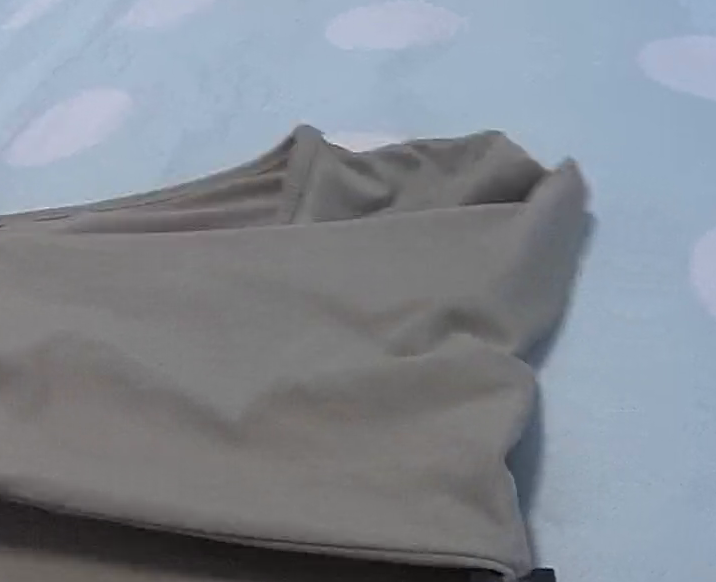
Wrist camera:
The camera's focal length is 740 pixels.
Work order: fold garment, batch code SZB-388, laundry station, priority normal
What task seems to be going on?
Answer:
Someone or a robot seems to be handling or folding a piece of clothing laid on a soft surface.
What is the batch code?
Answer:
SZB-388
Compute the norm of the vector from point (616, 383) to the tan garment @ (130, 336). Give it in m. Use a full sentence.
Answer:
The segment joining point (616, 383) and the tan garment @ (130, 336) has a length of 0.142m.
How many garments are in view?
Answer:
One garment
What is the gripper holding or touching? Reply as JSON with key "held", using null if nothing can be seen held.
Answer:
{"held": null}
